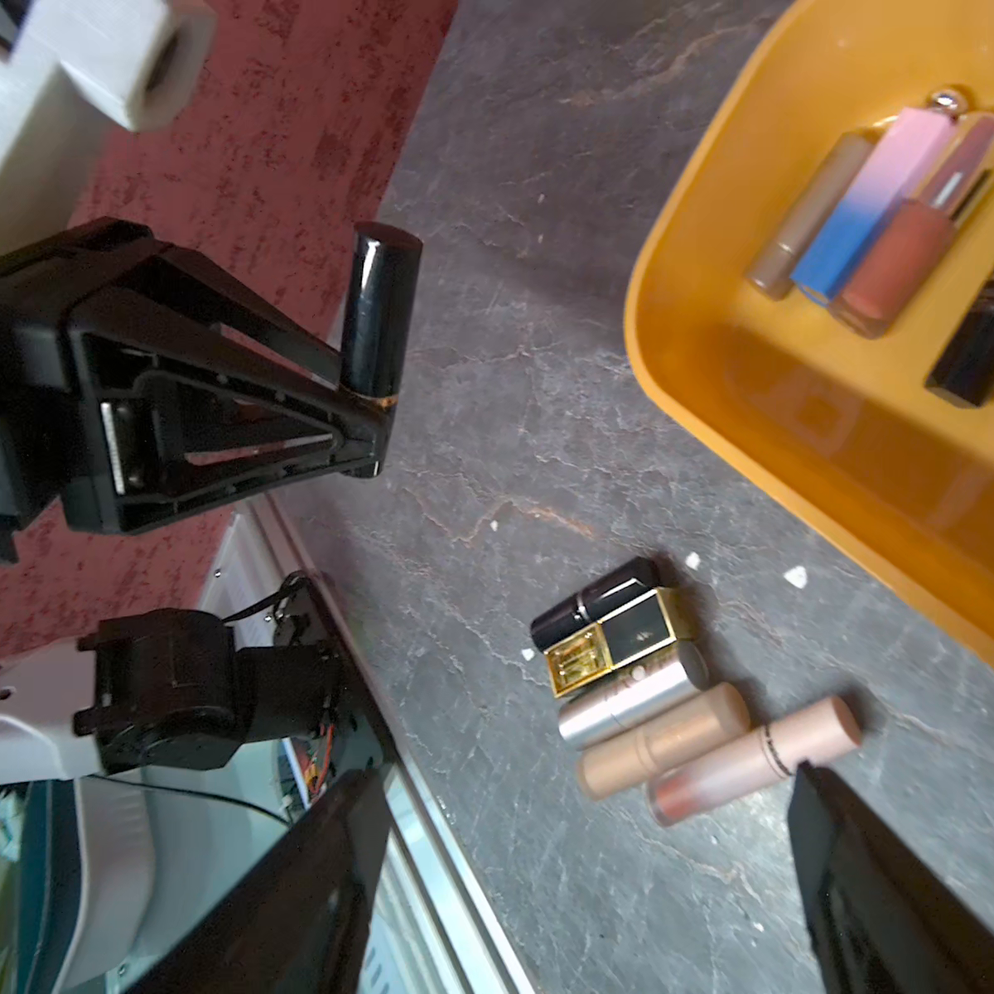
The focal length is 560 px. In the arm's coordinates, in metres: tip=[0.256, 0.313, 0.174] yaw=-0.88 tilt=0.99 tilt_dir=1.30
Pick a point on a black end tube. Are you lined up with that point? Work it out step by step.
Black end tube: pixel (378, 316)
Going straight down, the gripper lands at: (848, 734)
Error right in the picture ≈ -0.078 m
Error up in the picture ≈ 0.116 m
Picture right, in the arm's axes = (cos(yaw), sin(yaw)) = (cos(-0.88), sin(-0.88)) = (0.637, -0.771)
Picture up, in the arm's axes = (-sin(yaw), cos(yaw)) = (0.771, 0.637)
Move = error right · picture right + error up · picture up = -0.078 · (0.637, -0.771) + 0.116 · (0.771, 0.637) = (0.040, 0.134) m
Goal = tip + move = (0.256, 0.313) + (0.040, 0.134) = (0.296, 0.447) m
Length of the move = √(0.040² + 0.134²) = 0.140 m
Lined up (within 0.02 m)? 0.140 ≥ 0.02, so no
